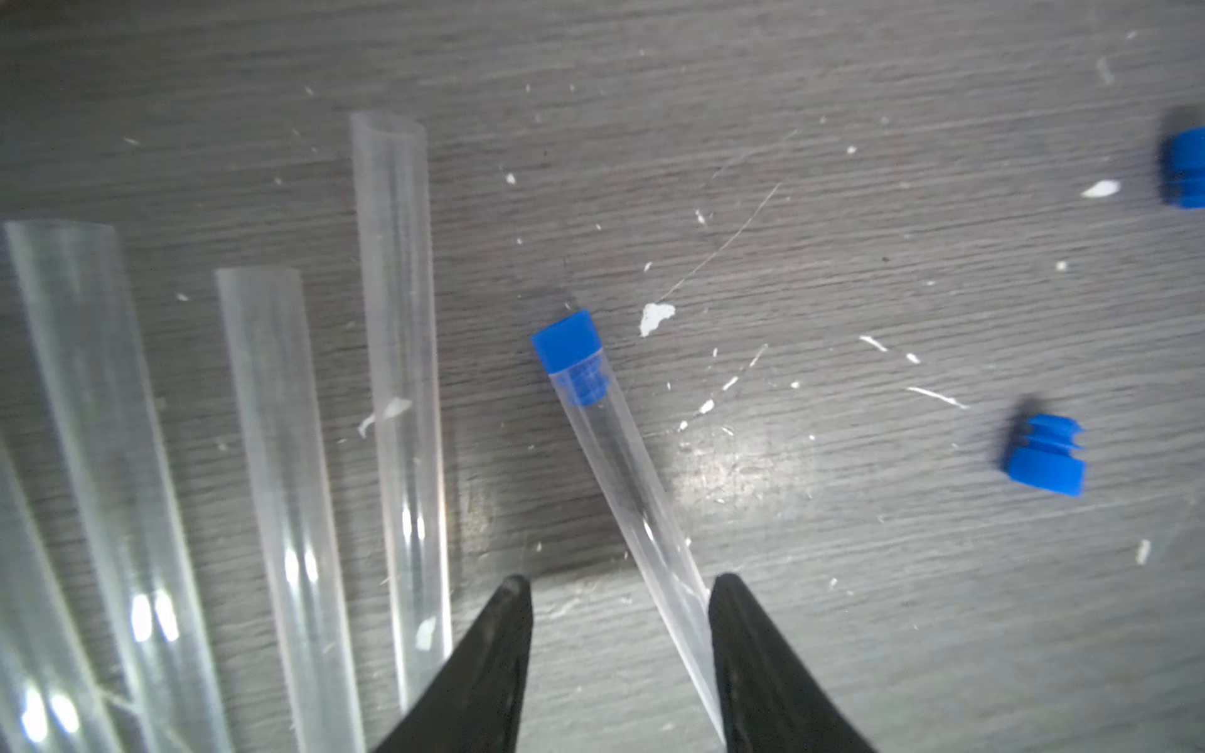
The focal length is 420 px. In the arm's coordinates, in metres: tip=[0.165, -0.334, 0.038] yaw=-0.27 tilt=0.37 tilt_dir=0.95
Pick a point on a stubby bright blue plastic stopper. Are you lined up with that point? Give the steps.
Stubby bright blue plastic stopper: pixel (1044, 466)
Going straight down, the gripper lands at: (595, 538)
Error right in the image: about 0.132 m
Error up in the image: about 0.019 m
Image right, in the arm's axes = (cos(yaw), sin(yaw)) = (cos(-0.27), sin(-0.27)) = (0.964, -0.267)
Image up, in the arm's axes = (-sin(yaw), cos(yaw)) = (0.267, 0.964)
Move = error right * image right + error up * image up = 0.132 * (0.964, -0.267) + 0.019 * (0.267, 0.964) = (0.132, -0.017) m
New position = tip + move = (0.165, -0.334) + (0.132, -0.017) = (0.297, -0.351) m
Length of the move = sqrt(0.132^2 + (-0.017)^2) = 0.133 m
Lined up (within 0.02 m)? 0.133 >= 0.02, so no
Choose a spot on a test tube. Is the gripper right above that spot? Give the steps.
Test tube: pixel (567, 343)
Going straight down, the gripper lands at: (595, 538)
Error right in the image: about -0.008 m
Error up in the image: about 0.055 m
Image right, in the arm's axes = (cos(yaw), sin(yaw)) = (cos(-0.27), sin(-0.27)) = (0.964, -0.267)
Image up, in the arm's axes = (-sin(yaw), cos(yaw)) = (0.267, 0.964)
Move = error right * image right + error up * image up = -0.008 * (0.964, -0.267) + 0.055 * (0.267, 0.964) = (0.007, 0.055) m
New position = tip + move = (0.165, -0.334) + (0.007, 0.055) = (0.172, -0.279) m
Length of the move = sqrt(0.007^2 + 0.055^2) = 0.055 m
Lined up (within 0.02 m)? 0.055 >= 0.02, so no
